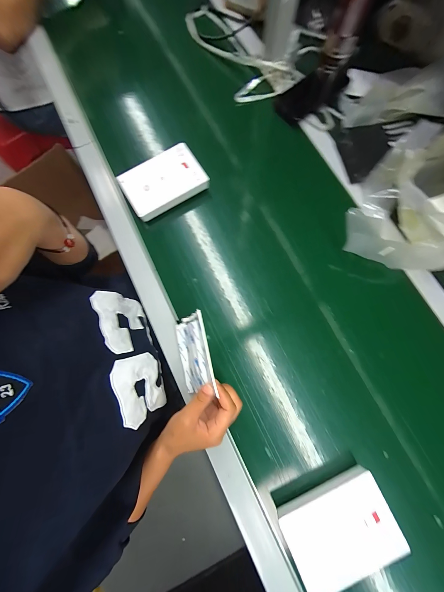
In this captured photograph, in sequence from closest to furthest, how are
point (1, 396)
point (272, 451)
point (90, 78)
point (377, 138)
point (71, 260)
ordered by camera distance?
point (1, 396) < point (71, 260) < point (272, 451) < point (377, 138) < point (90, 78)

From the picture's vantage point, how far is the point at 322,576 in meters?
0.281

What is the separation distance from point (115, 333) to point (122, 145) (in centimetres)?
114.0

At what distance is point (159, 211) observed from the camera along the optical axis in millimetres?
400

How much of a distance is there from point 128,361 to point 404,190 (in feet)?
1.649

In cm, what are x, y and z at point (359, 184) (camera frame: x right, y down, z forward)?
(26.0, -21.1, 41.3)

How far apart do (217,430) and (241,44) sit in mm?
779

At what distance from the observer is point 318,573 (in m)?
0.282

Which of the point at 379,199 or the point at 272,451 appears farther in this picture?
the point at 379,199

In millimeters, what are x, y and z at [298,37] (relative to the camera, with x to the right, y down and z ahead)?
(173, -586, 495)

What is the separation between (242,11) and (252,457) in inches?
37.30

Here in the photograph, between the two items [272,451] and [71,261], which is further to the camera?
[272,451]

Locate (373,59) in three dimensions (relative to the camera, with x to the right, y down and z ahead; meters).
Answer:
(0.345, -0.539, 0.497)

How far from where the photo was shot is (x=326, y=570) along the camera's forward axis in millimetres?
282

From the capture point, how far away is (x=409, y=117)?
0.398 m

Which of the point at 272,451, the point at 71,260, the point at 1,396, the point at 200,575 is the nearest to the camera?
the point at 1,396

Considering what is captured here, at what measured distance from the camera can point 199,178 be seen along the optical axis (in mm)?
409

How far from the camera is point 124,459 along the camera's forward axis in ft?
0.775

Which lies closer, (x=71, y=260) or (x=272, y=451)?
(x=71, y=260)

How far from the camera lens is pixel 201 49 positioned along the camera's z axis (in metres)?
0.553

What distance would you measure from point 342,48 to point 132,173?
1.607ft

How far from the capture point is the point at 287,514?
0.978ft

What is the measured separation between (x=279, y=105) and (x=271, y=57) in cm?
8.0
